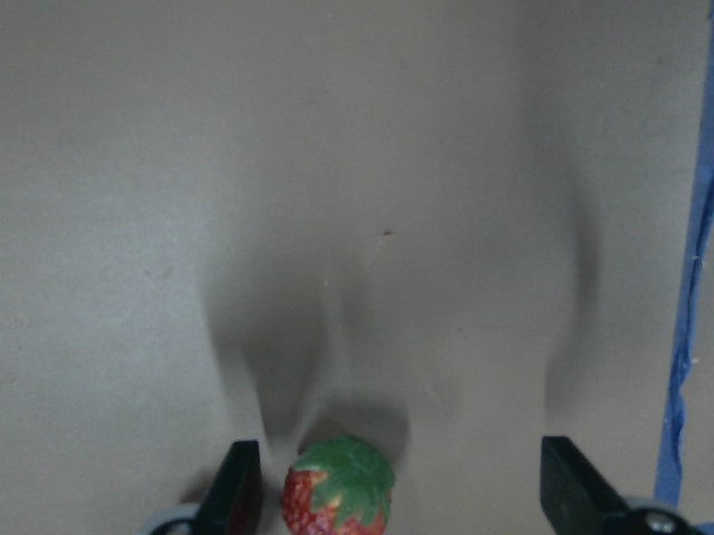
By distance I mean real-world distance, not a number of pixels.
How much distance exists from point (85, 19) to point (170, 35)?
19 millimetres

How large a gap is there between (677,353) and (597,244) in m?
0.05

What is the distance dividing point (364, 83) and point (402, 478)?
122 mm

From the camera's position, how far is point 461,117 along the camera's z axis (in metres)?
0.13

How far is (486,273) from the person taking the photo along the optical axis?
147mm

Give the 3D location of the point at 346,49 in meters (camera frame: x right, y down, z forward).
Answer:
(-0.003, -0.053, 0.124)

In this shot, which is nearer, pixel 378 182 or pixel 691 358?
pixel 378 182

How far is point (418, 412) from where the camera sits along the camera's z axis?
0.526ft

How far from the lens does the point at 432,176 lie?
0.14 meters

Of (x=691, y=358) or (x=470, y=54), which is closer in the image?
(x=470, y=54)

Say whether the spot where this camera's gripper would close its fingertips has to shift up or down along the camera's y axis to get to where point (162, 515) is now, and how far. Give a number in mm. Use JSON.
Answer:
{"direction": "down", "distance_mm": 20}

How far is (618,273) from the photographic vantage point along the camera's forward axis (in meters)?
0.15

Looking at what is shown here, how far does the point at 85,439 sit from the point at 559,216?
150 millimetres

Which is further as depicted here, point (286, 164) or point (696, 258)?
point (696, 258)

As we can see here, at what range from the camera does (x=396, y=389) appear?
0.16 meters

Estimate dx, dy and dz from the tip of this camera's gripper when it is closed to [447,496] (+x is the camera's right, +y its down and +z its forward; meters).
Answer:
(0.018, 0.018, 0.012)

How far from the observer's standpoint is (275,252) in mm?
139

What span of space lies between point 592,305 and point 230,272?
0.347 ft

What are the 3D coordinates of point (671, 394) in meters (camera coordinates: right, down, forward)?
(0.102, 0.041, 0.168)

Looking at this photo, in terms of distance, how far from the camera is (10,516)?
0.16 m

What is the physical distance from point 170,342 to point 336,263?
0.05 meters

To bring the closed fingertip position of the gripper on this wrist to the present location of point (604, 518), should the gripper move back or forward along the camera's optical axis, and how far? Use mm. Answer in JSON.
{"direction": "back", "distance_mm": 49}

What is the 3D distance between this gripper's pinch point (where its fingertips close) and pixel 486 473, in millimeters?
33

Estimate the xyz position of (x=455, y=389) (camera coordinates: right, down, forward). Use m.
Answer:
(0.030, 0.037, 0.159)

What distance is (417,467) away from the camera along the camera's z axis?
167 millimetres
